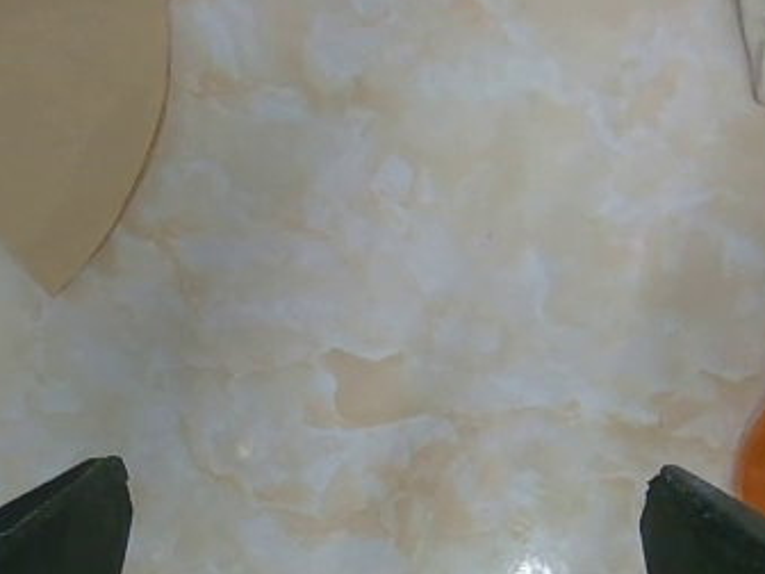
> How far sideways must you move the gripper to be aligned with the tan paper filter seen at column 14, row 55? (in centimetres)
12.9 centimetres left
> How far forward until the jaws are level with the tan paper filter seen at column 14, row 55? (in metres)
0.202 metres
